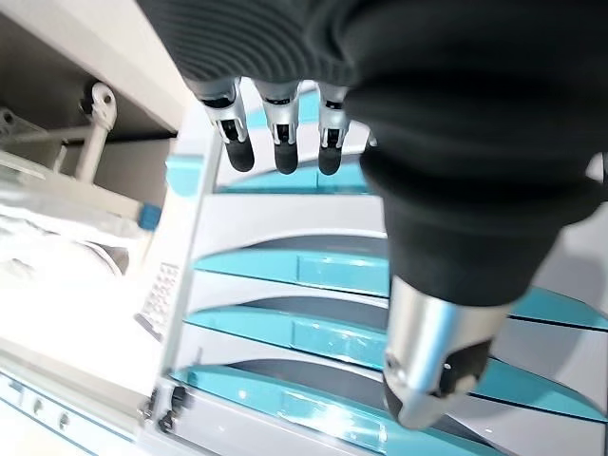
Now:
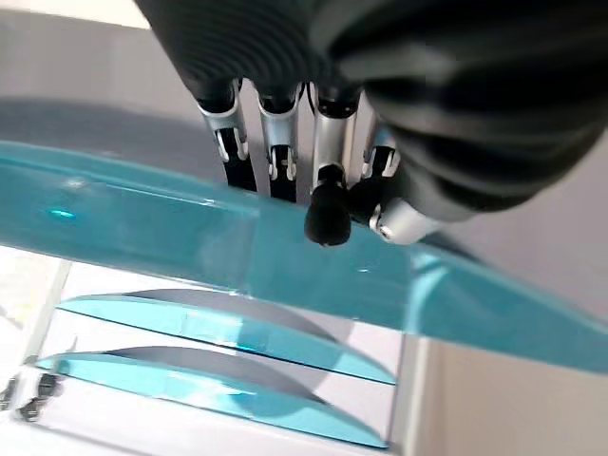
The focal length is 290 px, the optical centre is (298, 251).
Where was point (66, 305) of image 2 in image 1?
[190, 318]
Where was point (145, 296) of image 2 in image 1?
[256, 304]
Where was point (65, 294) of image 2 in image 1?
[188, 308]
